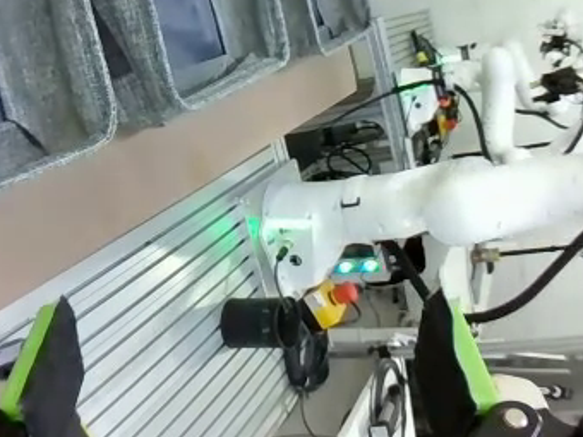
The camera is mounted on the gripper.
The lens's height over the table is fifteen inches.
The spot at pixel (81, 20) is three inches above the table.
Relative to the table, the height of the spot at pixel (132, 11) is three inches.
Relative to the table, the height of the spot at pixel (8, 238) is zero inches.
